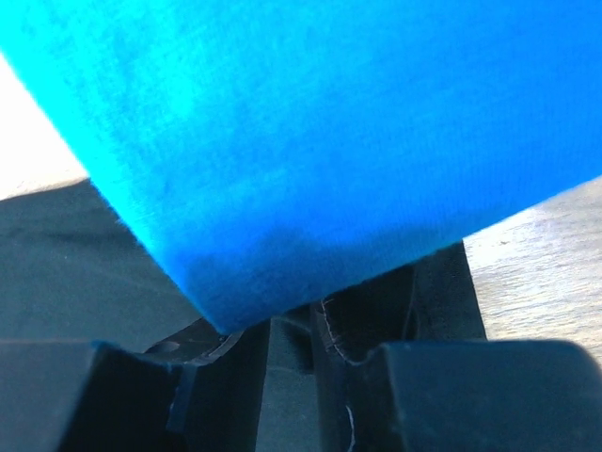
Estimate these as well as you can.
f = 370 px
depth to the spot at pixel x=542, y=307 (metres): 0.133
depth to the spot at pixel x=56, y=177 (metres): 0.175
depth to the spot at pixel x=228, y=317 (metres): 0.090
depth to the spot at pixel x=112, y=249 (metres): 0.177
